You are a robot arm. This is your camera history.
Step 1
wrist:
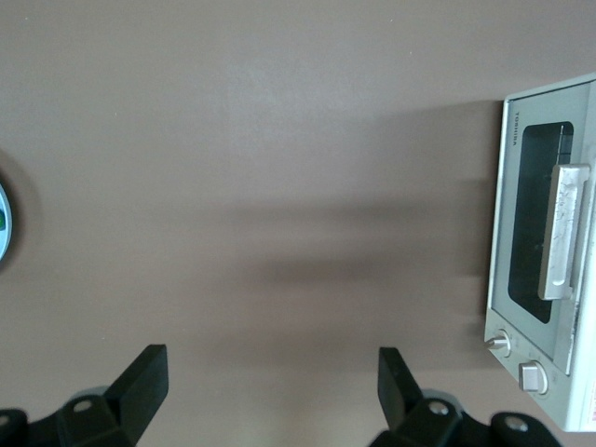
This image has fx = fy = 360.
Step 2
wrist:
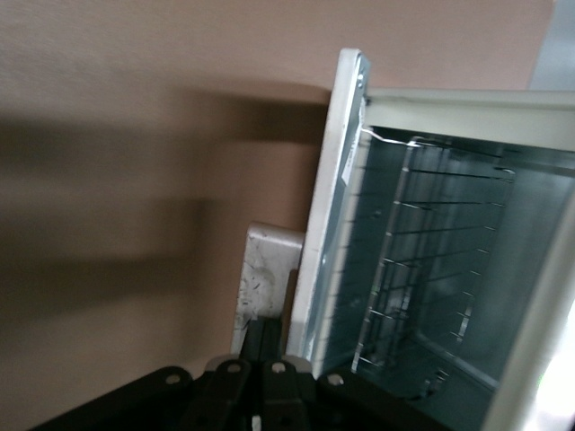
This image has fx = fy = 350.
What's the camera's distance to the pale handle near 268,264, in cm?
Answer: 15.1 centimeters
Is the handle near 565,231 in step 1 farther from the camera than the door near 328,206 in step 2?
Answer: Yes
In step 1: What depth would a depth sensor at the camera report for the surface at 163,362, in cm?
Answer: 15.0 centimeters
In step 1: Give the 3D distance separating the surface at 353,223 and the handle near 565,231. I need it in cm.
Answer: 26.5 centimeters
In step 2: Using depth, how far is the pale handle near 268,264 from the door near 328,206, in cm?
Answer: 4.0 centimeters
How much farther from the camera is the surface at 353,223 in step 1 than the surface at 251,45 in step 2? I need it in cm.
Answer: 29.3 centimeters
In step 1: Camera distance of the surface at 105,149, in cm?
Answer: 51.8 centimeters
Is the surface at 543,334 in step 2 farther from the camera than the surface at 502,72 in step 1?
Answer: No
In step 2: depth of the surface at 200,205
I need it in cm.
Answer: 25.6 centimeters
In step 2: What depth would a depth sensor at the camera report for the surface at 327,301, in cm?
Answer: 31.2 centimeters
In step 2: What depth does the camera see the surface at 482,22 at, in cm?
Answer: 40.8 centimeters
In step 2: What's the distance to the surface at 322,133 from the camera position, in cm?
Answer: 30.8 centimeters
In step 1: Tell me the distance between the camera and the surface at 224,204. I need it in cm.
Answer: 53.4 centimeters
